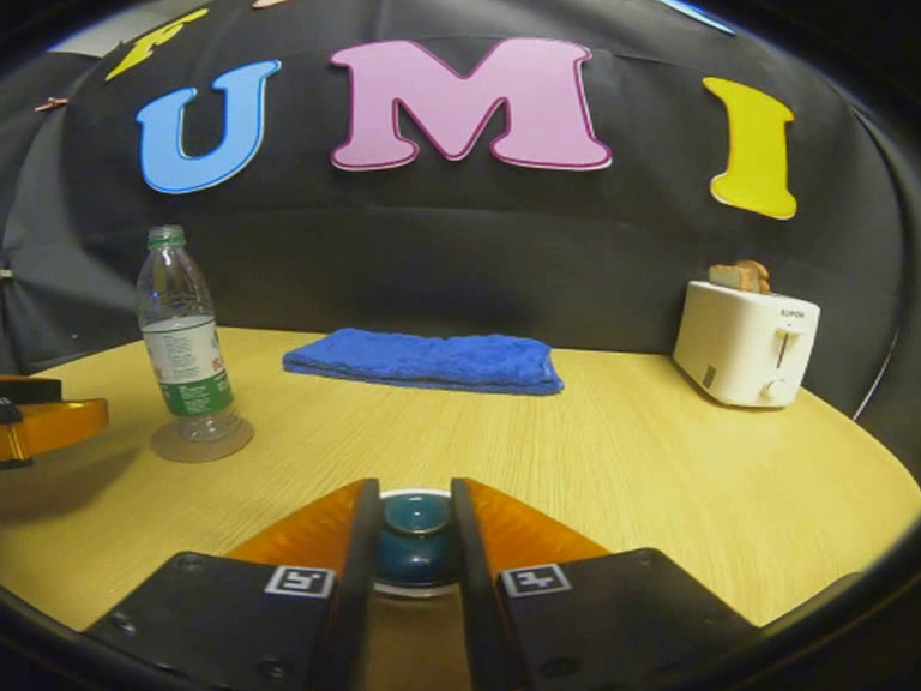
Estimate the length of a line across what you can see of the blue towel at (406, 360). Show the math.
True size ≈ 34.0 cm
Opposite edges: (284, 355), (552, 366)
Size in pixels = √((552 - 284)² + (366 - 355)²) = 268 px
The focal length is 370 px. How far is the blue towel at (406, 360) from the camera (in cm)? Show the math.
Distance = focal length × true size / size in pixels = 370 × 34.0 / 268 = 46.9 cm
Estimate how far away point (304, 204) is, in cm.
47.8
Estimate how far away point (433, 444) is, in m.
0.301
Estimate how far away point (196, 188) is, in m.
0.475
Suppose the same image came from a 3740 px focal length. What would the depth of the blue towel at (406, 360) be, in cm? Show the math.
Distance = focal length × true size / size in pixels = 3740 × 34.0 / 268 = 474.5 cm
